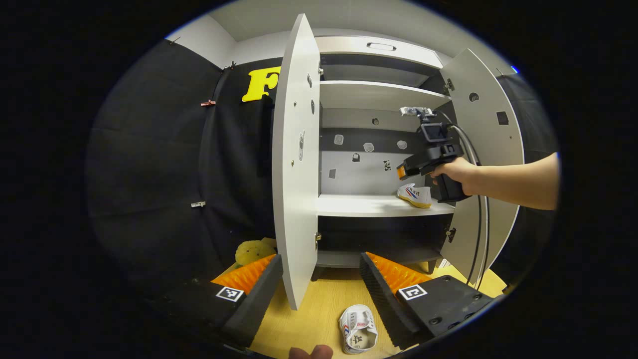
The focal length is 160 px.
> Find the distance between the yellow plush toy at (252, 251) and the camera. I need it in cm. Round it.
50
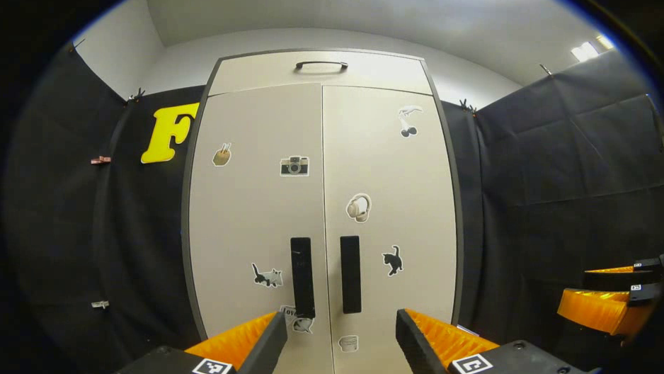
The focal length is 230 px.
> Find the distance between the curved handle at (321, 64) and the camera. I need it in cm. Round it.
45
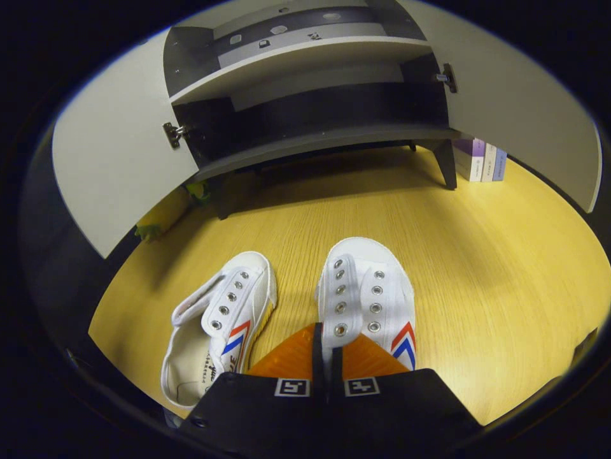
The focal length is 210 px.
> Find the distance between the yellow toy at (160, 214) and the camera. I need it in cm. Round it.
43
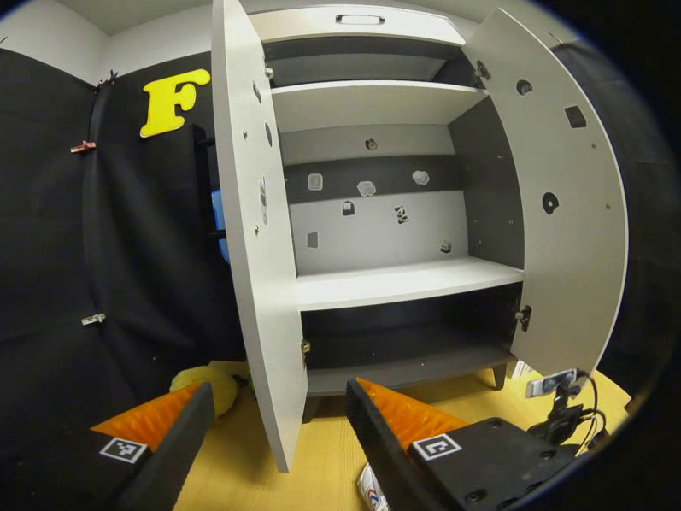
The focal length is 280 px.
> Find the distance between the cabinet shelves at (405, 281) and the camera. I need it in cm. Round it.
55
